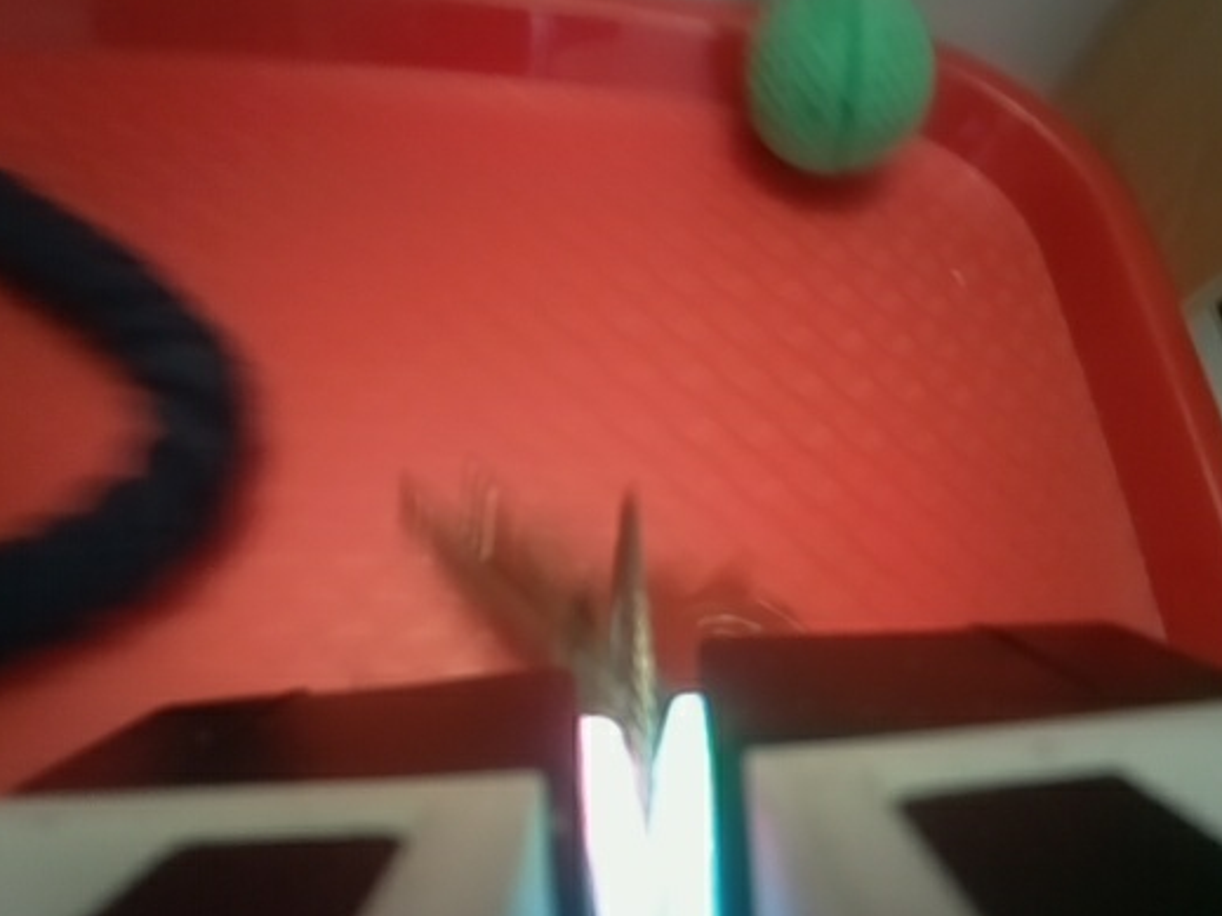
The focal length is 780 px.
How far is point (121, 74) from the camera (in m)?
0.16
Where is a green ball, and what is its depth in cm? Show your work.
Location: (839, 52)
Edge pixels: (749, 72), (933, 72)
Span in the image = 933 - 749 = 184 px
Actual span ≈ 4.0 cm
Distance = focal length · actual span / span in the image = 780 · 4.0 / 184 = 17.0 cm
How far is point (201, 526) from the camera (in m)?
0.13
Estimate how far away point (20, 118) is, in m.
0.15
